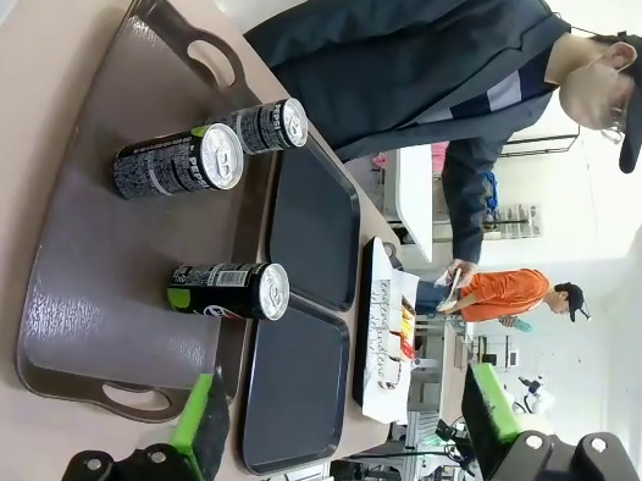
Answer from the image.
Query: I'd like the distance from the camera to point x=361, y=429. Reply in plain English.
Result: The camera sees point x=361, y=429 at a depth of 0.912 meters.
Query: Tell me the distance from the viewpoint to point x=51, y=392. Reply in plain English.
Result: The z-distance from the camera to point x=51, y=392 is 0.274 meters.
Query: How much distance lies between point x=156, y=154 and point x=361, y=429, point to point? Reply in plain English.
Result: Straight-line distance, point x=156, y=154 to point x=361, y=429: 0.785 meters.
